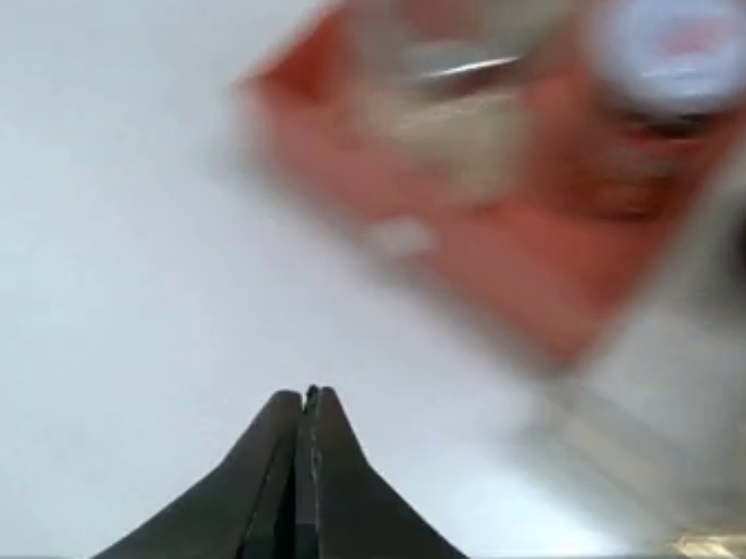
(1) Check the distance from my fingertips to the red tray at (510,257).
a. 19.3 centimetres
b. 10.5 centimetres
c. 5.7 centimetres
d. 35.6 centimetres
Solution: a
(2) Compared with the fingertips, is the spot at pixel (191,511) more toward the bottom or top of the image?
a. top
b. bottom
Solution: b
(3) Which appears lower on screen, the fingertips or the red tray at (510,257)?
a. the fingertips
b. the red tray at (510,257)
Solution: a
